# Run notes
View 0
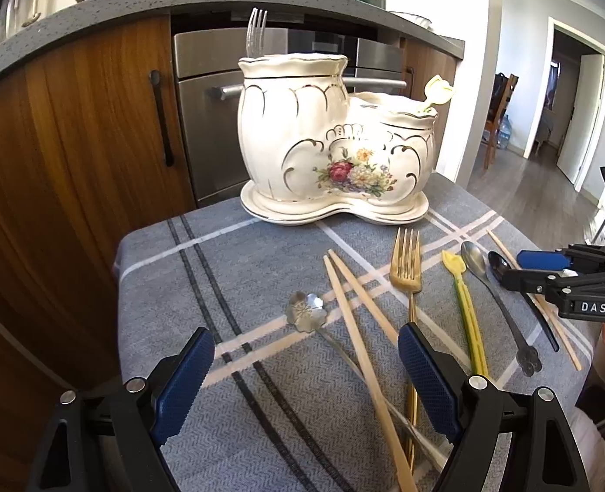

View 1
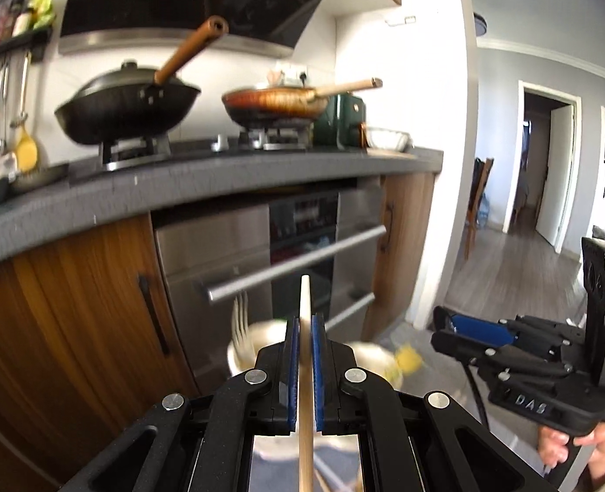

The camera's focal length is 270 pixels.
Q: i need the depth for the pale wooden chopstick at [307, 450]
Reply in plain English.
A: Roughly 0.098 m from the viewpoint.
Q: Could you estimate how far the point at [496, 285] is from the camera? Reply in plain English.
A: Around 1.587 m.
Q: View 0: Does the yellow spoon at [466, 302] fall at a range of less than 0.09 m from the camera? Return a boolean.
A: false
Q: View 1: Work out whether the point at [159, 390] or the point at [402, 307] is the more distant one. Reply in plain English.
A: The farther one is the point at [402, 307].
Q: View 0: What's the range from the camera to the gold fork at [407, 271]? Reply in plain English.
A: Approximately 0.209 m.
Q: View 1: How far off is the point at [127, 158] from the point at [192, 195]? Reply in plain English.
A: About 0.304 m.
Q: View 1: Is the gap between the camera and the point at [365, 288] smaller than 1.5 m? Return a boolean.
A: true
